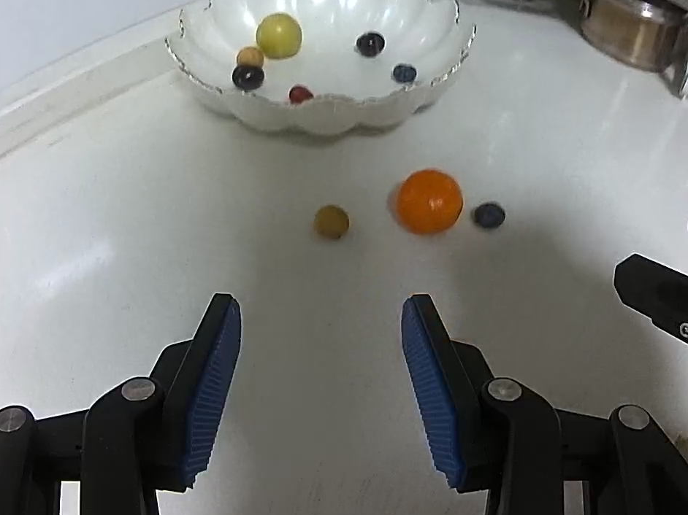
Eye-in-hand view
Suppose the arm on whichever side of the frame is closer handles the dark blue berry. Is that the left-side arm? No
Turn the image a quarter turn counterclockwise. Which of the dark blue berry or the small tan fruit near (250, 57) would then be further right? The dark blue berry
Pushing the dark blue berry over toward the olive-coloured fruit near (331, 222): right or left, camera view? Left
